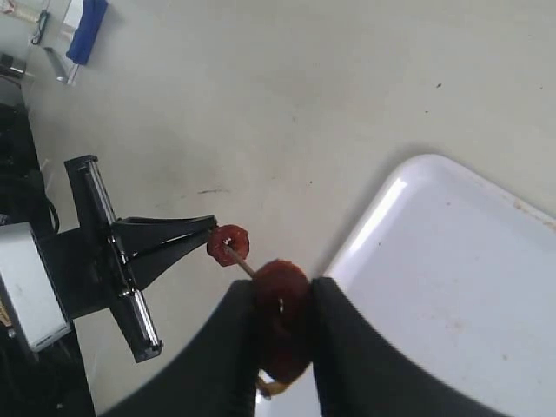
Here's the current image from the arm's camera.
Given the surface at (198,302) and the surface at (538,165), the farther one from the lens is the surface at (198,302).
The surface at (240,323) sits 92 millimeters from the camera.
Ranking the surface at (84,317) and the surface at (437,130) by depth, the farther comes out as the surface at (84,317).
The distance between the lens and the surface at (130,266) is 269 millimeters.
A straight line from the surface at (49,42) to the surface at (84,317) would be 1169 millimeters long.
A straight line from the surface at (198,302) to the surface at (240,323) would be 380 millimeters long.
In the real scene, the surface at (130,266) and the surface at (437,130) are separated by 220 millimeters, point to point.
